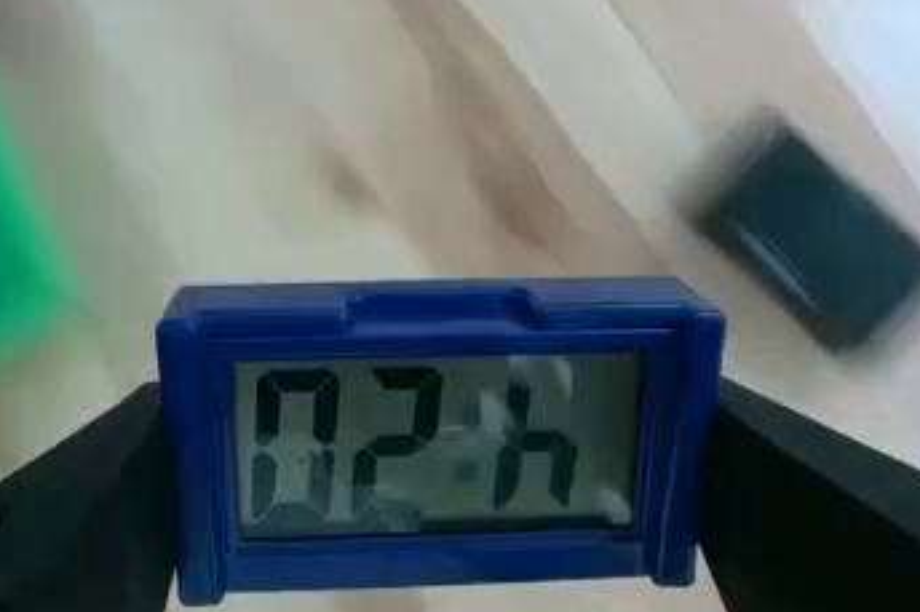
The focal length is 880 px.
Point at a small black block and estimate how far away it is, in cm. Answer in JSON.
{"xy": [784, 217], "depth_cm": 22.3}
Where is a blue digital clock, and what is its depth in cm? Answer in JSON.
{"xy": [439, 431], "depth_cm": 9.6}
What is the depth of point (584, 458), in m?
0.10
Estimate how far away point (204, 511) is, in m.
0.10
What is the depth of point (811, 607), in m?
0.08
